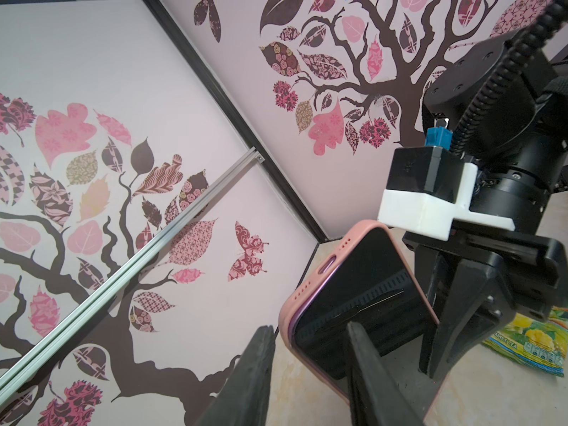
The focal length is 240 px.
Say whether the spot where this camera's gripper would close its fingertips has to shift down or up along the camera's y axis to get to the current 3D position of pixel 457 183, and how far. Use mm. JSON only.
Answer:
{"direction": "up", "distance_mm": 63}

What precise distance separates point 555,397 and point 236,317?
660 millimetres

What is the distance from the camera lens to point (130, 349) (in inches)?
21.97

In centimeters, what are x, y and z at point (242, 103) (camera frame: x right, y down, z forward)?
(-13.9, -35.3, 82.3)

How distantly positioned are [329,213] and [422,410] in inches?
30.63

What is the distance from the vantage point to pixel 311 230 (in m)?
1.003

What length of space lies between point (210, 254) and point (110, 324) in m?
0.255

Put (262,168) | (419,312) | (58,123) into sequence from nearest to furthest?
1. (419,312)
2. (58,123)
3. (262,168)

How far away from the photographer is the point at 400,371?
149 mm

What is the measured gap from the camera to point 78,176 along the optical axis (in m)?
0.553

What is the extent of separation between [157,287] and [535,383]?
2.361 feet

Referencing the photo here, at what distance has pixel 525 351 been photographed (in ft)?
1.031

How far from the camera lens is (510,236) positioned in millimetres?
141

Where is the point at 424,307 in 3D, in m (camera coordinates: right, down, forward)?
(0.091, 0.056, 0.146)

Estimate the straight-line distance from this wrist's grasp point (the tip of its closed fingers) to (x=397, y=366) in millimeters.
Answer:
91

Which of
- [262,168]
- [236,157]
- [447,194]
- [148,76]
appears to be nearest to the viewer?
[447,194]

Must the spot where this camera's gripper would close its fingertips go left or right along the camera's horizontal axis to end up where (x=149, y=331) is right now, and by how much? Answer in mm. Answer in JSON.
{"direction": "left", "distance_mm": 310}

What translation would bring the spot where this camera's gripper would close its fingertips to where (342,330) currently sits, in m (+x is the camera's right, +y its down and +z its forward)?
(0.021, 0.008, 0.024)

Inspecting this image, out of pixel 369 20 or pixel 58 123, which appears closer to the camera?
pixel 369 20

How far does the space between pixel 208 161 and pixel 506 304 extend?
0.759 meters

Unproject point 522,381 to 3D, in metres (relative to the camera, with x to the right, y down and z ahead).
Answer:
(0.338, 0.223, 0.314)

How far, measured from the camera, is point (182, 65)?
0.774 m

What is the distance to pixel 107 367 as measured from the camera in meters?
0.528

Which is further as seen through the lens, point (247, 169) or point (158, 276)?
point (247, 169)

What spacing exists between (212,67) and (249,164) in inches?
12.35

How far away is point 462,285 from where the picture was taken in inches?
5.96

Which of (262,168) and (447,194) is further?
(262,168)
